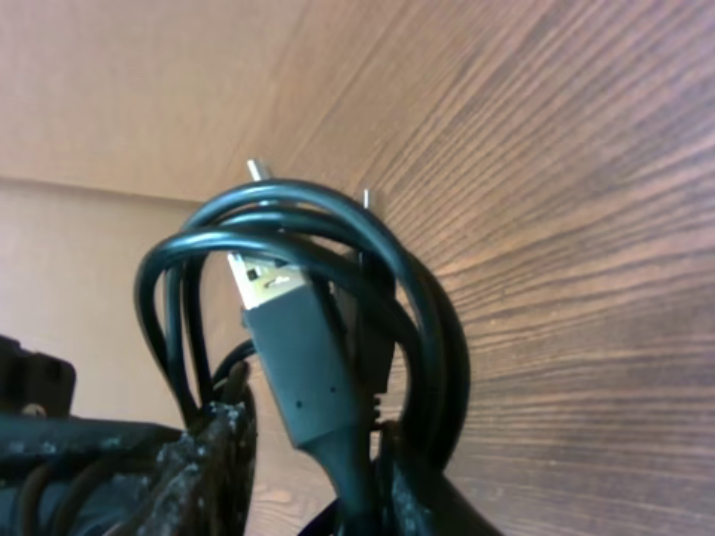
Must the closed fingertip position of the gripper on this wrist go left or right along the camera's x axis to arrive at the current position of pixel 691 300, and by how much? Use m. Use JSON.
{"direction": "right", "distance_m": 0.134}

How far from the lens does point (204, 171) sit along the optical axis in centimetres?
87.0

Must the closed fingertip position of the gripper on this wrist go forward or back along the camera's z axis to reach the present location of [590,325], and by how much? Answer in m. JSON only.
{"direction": "forward", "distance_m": 0.134}

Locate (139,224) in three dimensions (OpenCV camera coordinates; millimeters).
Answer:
(-445, -90, 953)

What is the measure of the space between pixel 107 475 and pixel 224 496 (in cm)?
5.2

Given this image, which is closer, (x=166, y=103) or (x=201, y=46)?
(x=201, y=46)

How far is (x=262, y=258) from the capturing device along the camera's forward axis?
9.2 centimetres

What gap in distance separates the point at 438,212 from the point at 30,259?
840 mm

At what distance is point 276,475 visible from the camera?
57.8cm

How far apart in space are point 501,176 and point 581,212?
0.057 m

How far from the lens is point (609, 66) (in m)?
0.225

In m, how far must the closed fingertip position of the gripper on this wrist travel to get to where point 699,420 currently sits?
0.165

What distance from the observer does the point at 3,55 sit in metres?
0.572

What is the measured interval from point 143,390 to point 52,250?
31.7 cm

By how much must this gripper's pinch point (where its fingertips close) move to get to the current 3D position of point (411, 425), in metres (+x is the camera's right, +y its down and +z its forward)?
(0.019, -0.002, 0.005)

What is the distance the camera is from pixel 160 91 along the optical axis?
2.184ft

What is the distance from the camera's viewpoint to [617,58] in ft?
0.730

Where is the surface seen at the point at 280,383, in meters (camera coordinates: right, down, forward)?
(-0.014, 0.021, 0.087)

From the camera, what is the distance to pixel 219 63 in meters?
0.628

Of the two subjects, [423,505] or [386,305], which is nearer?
[423,505]

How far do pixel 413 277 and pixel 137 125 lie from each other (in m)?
0.761

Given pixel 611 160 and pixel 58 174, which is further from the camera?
pixel 58 174

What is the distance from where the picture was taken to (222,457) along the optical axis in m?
0.072

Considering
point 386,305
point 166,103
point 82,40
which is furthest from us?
point 166,103

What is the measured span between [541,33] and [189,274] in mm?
236

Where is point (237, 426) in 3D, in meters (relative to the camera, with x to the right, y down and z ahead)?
(-0.021, 0.028, 0.084)

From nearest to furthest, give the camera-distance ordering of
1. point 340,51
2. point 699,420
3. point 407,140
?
point 699,420 < point 407,140 < point 340,51
